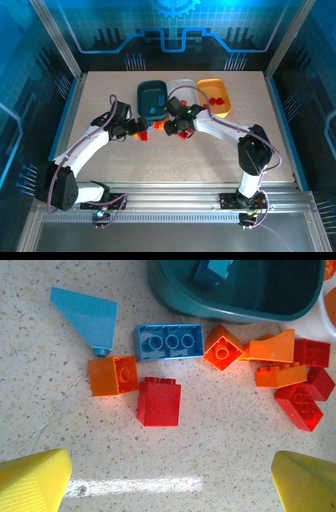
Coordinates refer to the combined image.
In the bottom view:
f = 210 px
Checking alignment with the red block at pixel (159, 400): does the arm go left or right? Measured against the claw, the red block at pixel (159, 400) lies left.
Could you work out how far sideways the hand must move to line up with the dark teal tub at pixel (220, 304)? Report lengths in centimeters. The side offset from the fingertips to the dark teal tub at pixel (220, 304) works out to 3.7 cm to the right.
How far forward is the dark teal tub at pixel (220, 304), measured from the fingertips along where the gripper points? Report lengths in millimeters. The approach-axis offset between the TCP and the dark teal tub at pixel (220, 304) is 99 mm.
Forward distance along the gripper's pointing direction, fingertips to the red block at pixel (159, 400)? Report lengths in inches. The approach-axis offset between the TCP and the red block at pixel (159, 400) is 3.3 in.
